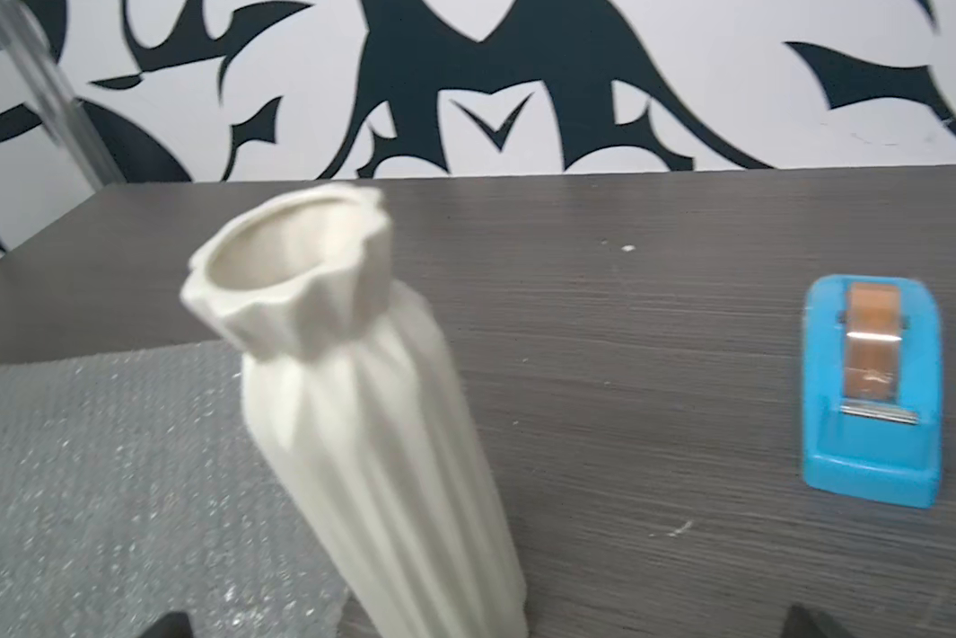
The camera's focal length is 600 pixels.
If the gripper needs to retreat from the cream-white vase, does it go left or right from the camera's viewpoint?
right
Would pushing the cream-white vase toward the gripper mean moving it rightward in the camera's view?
yes
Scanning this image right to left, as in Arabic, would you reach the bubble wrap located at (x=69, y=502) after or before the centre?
after
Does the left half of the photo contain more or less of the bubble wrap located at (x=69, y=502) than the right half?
more
